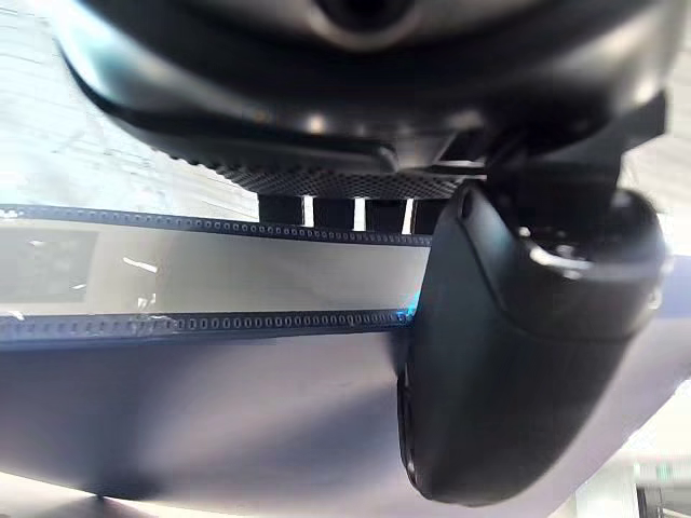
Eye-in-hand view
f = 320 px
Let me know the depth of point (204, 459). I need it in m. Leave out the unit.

0.103

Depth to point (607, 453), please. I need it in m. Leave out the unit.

0.153

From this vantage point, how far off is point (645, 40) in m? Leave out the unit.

0.037

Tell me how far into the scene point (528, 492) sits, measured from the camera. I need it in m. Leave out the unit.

0.158

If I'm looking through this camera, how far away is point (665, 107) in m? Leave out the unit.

0.042

